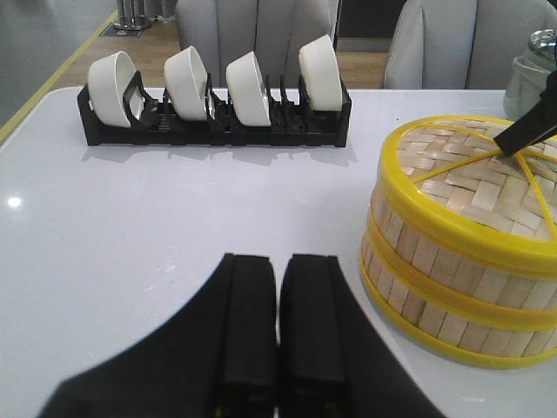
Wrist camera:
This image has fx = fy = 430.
Please tell me the depth of pixel (489, 86) as seen from the camera. (Unit: centimetres)
Answer:
Around 107.7cm.
Looking at this photo, what's the depth of pixel (12, 144), in centimetres?
Answer:
Estimated at 65.4cm.
distance pixel (121, 336) and pixel (218, 255)
(Unit: centimetres)
Answer:
Approximately 13.1cm.
